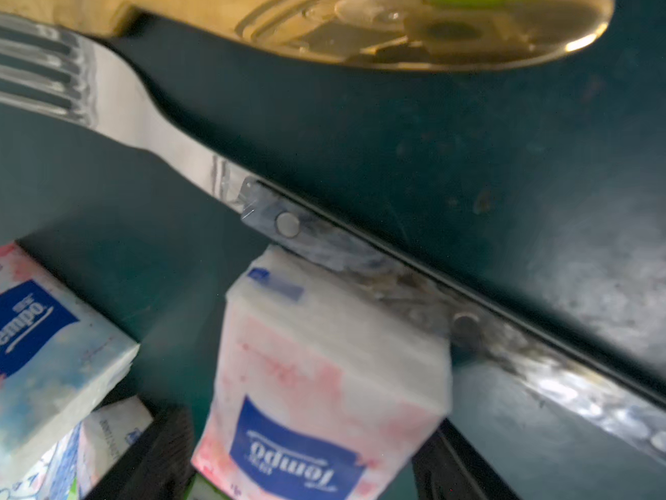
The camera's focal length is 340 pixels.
Is the gripper going to be short of the silver fork at (110, 106) even after moving 100 millimeters in the direction it points?
No

Identify whether the silver fork at (110, 106) is left or right of the gripper in the image.
Left

Seen from my wrist camera, is the silver fork at (110, 106) above or below my line, and how far?
75 millimeters up

